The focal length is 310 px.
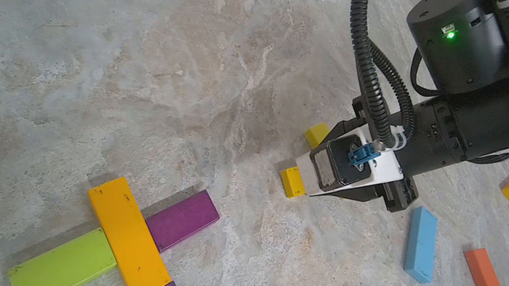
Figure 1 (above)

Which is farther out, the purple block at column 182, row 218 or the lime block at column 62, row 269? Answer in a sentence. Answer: Of the purple block at column 182, row 218 and the lime block at column 62, row 269, the more remote from the camera is the purple block.
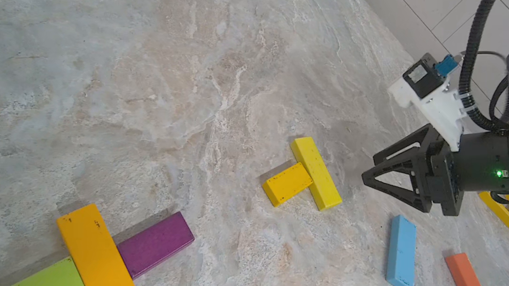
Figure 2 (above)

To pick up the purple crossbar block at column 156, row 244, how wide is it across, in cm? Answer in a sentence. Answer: The width of the purple crossbar block at column 156, row 244 is 2.8 centimeters.
